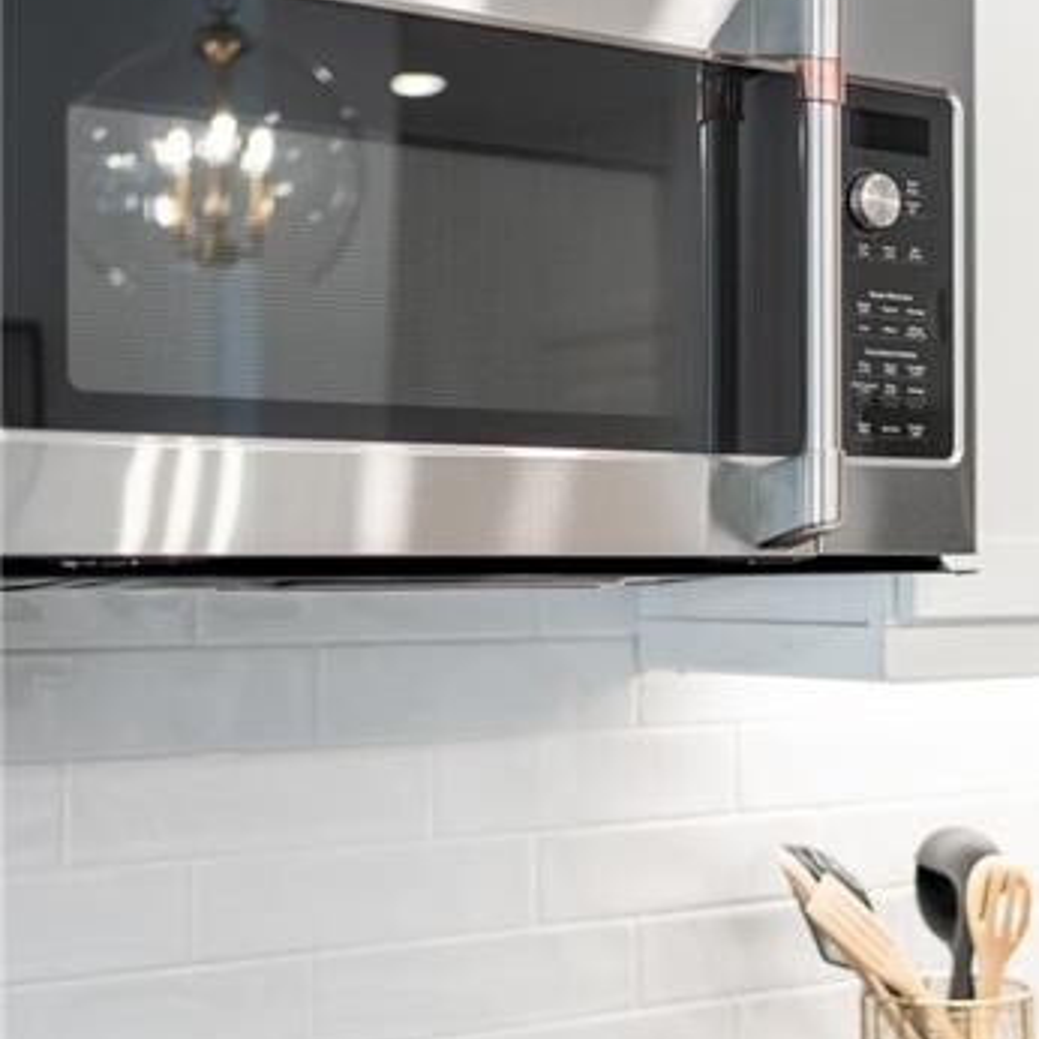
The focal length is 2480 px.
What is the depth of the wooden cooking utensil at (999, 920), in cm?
194.7
